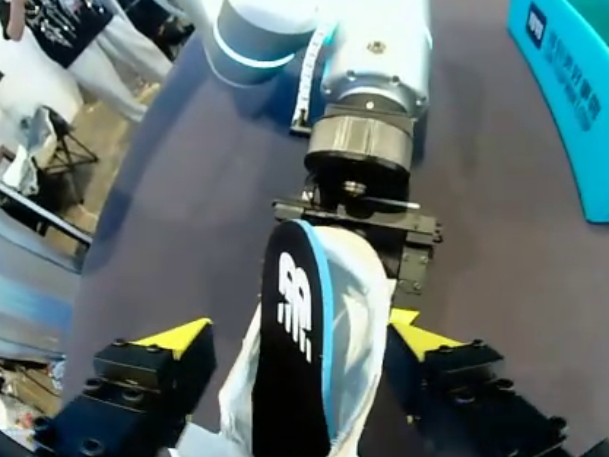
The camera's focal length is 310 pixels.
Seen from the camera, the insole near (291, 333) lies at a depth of 164 millimetres.
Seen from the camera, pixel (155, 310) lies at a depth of 313 millimetres.
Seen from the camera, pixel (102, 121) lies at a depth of 2041 millimetres.
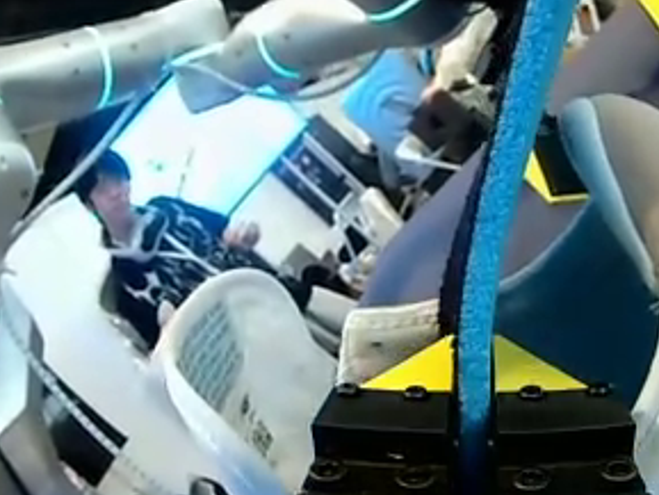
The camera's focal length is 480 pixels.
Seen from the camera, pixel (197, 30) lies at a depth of 609 millimetres.
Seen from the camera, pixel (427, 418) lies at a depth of 81 millimetres.
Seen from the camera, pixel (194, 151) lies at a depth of 2126 millimetres.
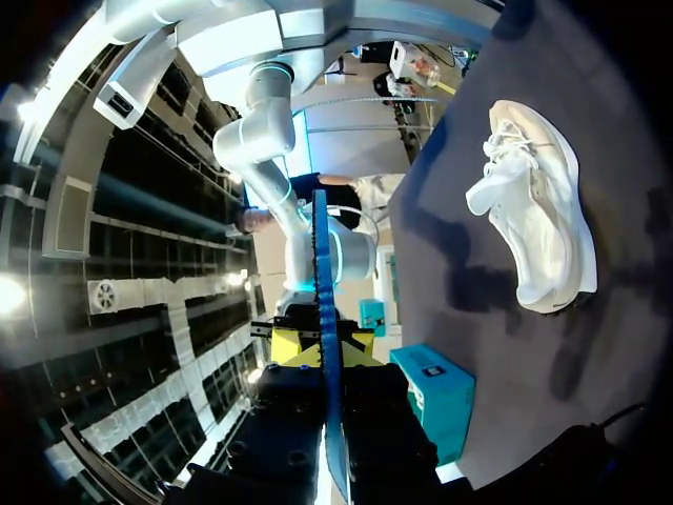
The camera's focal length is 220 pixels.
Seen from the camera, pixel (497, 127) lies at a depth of 192 millimetres.
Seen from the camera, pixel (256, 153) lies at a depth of 423 millimetres.
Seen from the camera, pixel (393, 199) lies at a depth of 991 millimetres.
